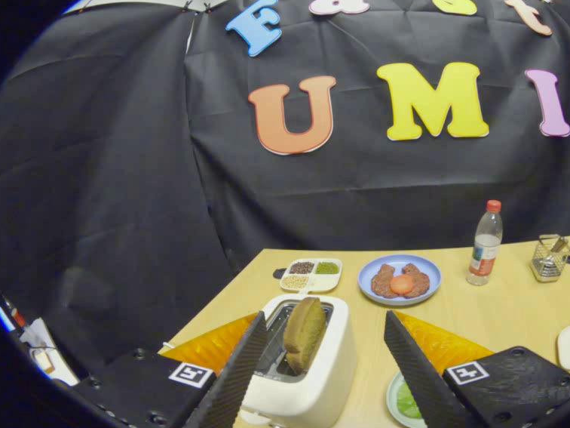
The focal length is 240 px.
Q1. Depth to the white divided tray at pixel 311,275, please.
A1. Roughly 64.8 centimetres

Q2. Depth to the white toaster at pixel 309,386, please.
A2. Roughly 18.0 centimetres

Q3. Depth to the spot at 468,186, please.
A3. Roughly 64.3 centimetres

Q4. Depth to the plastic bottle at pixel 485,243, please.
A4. Roughly 39.2 centimetres

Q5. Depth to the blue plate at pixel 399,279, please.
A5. Roughly 52.2 centimetres

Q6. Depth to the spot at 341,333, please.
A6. Roughly 25.4 centimetres

